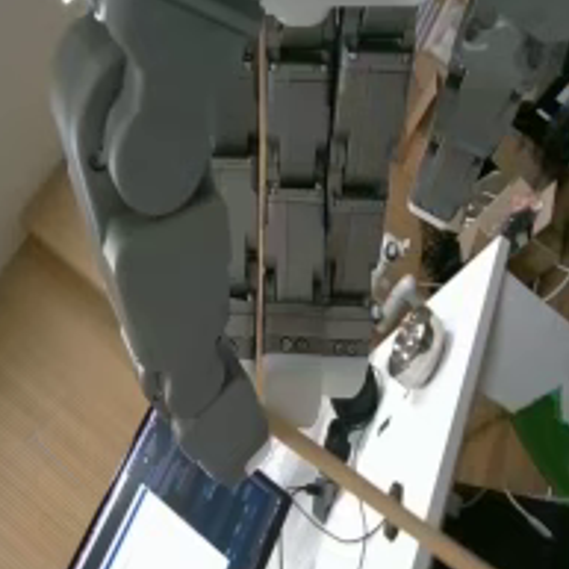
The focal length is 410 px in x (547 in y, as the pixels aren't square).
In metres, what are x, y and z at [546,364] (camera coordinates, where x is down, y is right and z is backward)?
(0.093, 0.408, -0.627)

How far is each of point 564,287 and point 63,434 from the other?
2.665m

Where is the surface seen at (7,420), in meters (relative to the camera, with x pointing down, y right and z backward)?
(0.596, -1.616, -2.294)

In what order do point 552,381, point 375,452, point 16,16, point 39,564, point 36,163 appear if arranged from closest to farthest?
point 552,381 → point 375,452 → point 16,16 → point 39,564 → point 36,163

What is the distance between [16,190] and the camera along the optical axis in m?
2.352

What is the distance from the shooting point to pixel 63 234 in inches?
98.62

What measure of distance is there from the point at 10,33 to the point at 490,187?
2.508 m

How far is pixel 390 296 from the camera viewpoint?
265.8 centimetres

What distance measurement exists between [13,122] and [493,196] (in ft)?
8.595

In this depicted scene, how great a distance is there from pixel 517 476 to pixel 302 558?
3.398 feet

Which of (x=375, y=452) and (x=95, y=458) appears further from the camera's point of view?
(x=95, y=458)

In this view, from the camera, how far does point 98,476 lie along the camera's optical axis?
7.575 ft

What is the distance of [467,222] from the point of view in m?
2.420

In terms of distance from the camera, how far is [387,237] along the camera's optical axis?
9.297 ft

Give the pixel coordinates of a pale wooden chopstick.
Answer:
(417, 529)

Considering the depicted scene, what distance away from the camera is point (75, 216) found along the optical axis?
2.548 meters

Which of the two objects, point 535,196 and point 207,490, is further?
point 535,196

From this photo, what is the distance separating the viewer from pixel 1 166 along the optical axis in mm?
2175
